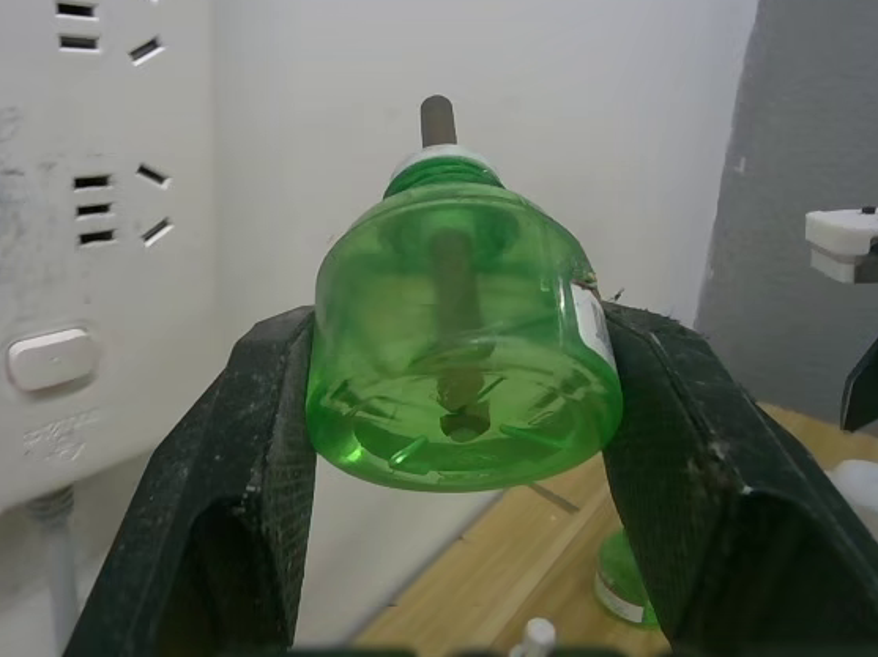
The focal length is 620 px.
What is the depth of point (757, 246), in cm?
64.1
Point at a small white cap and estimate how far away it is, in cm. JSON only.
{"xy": [439, 152], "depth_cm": 10.3}
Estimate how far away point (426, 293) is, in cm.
7.6
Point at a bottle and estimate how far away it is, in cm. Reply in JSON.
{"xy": [462, 366], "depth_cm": 7.2}
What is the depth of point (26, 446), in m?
0.15
